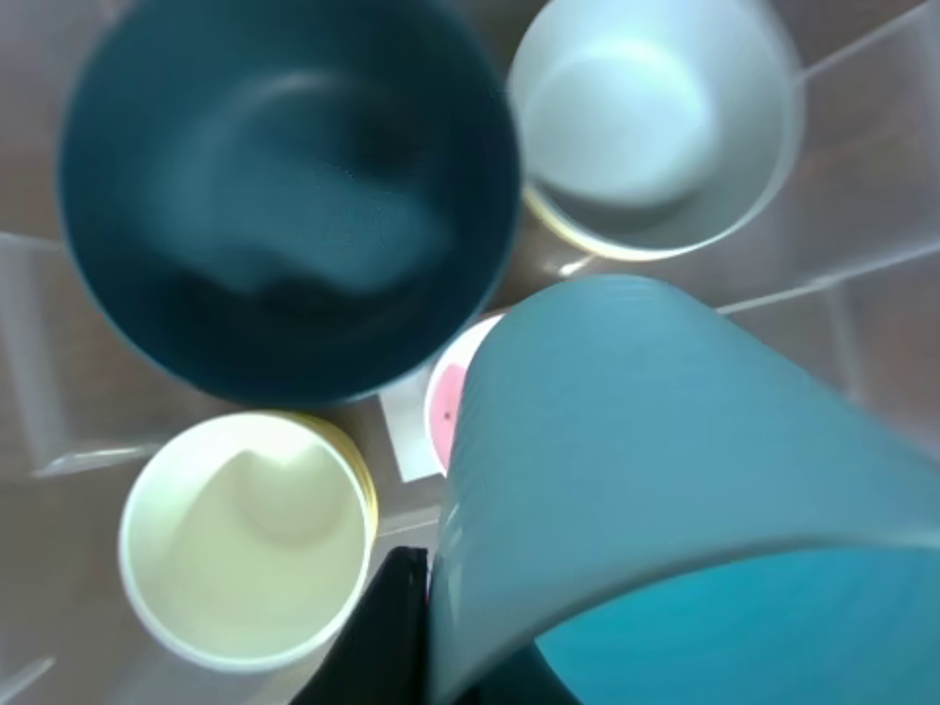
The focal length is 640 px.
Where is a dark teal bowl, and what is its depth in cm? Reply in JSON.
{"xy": [281, 196], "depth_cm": 28.3}
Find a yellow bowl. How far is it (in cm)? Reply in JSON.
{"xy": [245, 539], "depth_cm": 26.0}
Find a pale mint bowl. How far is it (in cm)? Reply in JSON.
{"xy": [651, 118], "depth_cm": 30.2}
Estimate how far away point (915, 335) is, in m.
0.325
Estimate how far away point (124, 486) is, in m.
0.323
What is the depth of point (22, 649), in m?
0.322
